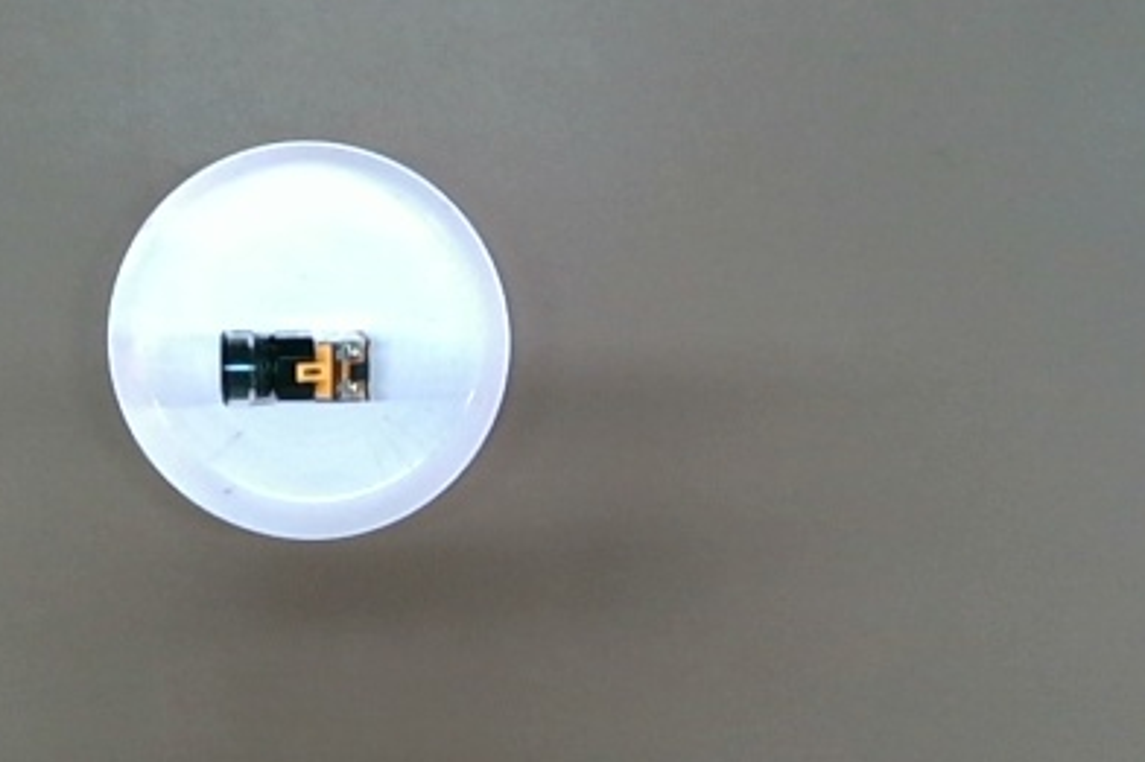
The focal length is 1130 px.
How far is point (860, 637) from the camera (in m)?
0.576
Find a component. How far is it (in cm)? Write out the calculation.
Pixel: (261, 366)
Edge pixels: (220, 366), (366, 366)
Apparent size = 366 - 220 = 146 px
Physical size ≈ 6.6 cm
Depth = focal length * physical size / apparent size = 1130 * 6.6 / 146 = 51.1 cm
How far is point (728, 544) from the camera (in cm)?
56.6
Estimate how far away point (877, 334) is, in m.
0.547
